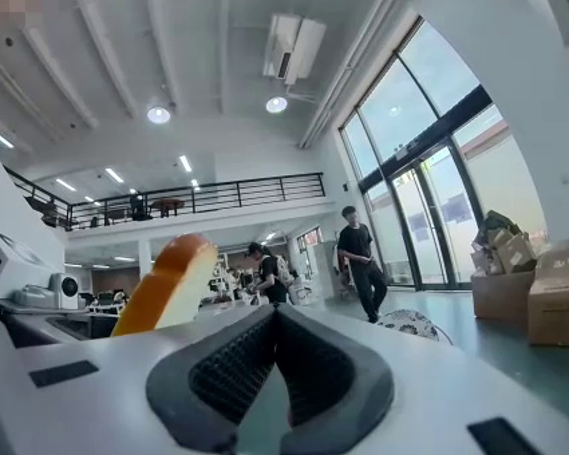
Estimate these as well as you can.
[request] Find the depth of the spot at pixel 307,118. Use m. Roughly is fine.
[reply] 6.1 metres
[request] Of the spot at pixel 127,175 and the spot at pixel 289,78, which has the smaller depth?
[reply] The spot at pixel 289,78
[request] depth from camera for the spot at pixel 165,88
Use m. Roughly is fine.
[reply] 4.3 metres
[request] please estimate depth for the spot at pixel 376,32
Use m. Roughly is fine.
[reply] 2.7 metres
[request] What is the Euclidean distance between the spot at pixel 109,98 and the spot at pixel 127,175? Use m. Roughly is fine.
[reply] 3.3 metres
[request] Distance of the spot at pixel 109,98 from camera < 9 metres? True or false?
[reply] True
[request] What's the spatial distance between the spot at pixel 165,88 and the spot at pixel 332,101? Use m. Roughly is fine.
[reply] 4.6 metres
